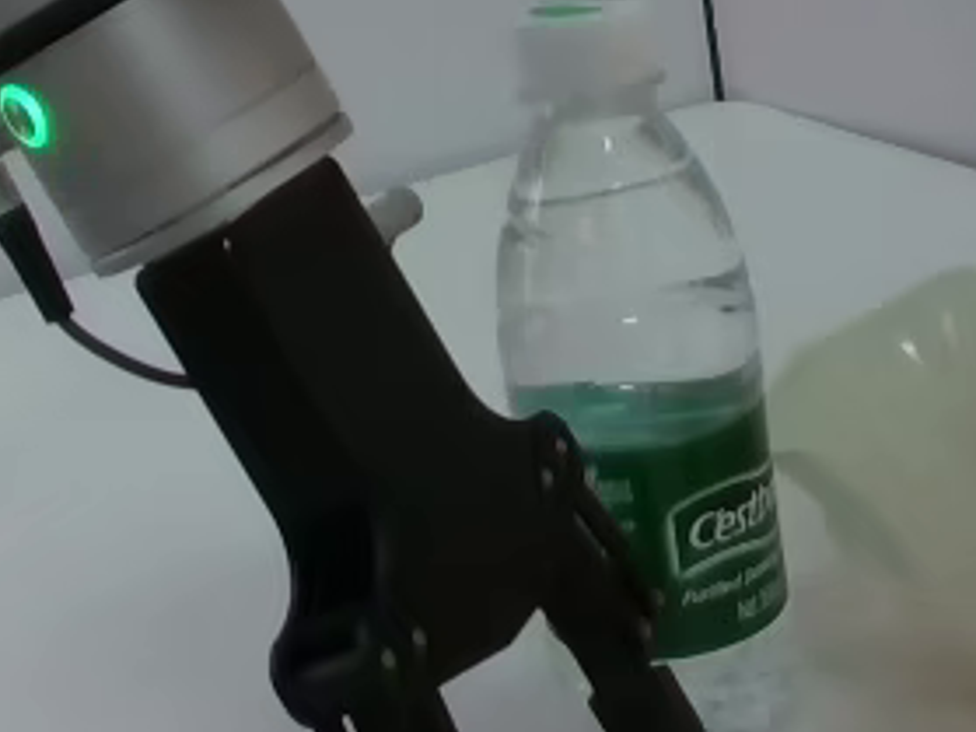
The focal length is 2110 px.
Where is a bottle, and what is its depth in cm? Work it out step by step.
Position in the image: (631, 320)
Opposite edges: (513, 389), (760, 358)
Apparent size = √((760 - 513)² + (389 - 358)²) = 249 px
Actual size ≈ 5.6 cm
Depth = focal length × actual size / apparent size = 2110 × 5.6 / 249 = 47.5 cm
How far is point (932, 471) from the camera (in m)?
0.575
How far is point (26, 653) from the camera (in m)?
0.607
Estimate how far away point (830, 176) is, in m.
0.913
